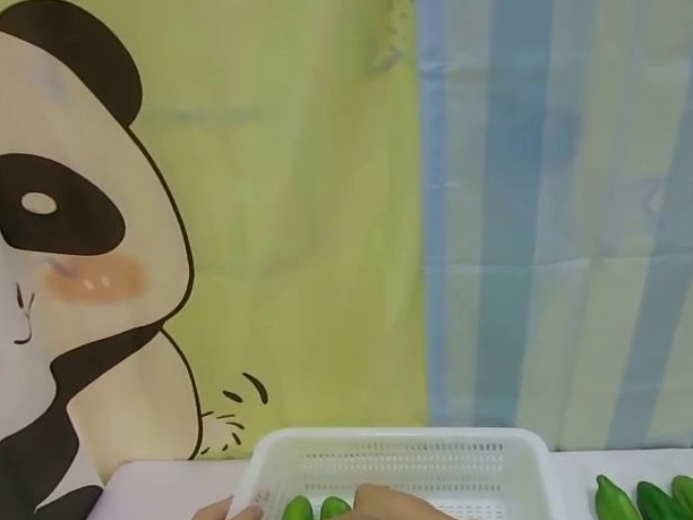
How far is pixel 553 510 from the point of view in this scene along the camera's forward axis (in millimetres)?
495

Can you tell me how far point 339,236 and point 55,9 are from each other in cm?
32.2

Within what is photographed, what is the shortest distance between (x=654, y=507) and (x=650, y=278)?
0.993ft

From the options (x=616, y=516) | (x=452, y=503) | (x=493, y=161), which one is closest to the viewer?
(x=493, y=161)

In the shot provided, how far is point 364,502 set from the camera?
1.733 ft

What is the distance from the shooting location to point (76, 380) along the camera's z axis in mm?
672

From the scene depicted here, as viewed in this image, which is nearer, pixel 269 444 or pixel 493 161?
pixel 493 161

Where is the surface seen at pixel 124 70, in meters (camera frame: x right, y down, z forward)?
(-0.197, -0.186, 0.520)

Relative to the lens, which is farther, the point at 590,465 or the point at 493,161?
the point at 590,465

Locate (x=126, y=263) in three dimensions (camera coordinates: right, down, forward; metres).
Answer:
(-0.243, 0.006, 0.620)

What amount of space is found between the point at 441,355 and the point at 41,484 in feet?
1.54

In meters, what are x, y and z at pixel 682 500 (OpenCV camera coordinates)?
(0.404, 0.320, 0.576)

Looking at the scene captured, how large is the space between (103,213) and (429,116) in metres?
0.36

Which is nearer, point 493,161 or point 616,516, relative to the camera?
point 493,161

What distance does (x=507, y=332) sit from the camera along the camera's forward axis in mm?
593

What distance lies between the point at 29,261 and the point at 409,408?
0.48m

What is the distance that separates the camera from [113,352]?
66.6cm

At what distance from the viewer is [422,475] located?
2.090 ft

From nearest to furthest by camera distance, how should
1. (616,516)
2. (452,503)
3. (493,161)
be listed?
1. (493,161)
2. (616,516)
3. (452,503)

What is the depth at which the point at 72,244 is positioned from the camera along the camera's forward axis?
606mm

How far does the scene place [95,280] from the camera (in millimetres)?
626

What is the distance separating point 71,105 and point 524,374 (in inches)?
22.66

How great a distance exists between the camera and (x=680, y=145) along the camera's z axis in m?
0.50
